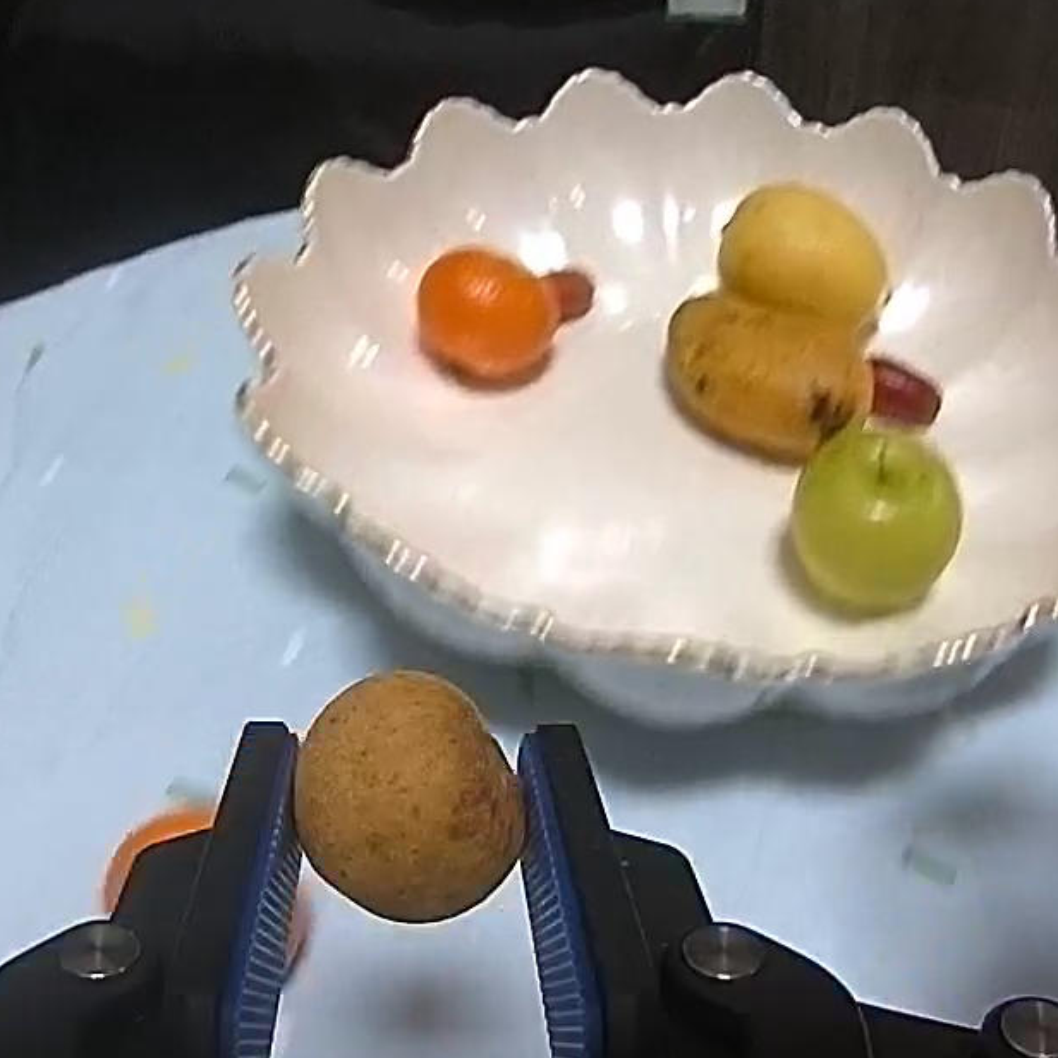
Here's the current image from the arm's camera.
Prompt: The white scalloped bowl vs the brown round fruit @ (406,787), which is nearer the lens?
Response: brown round fruit

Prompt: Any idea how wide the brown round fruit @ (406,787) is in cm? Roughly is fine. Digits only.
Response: 2

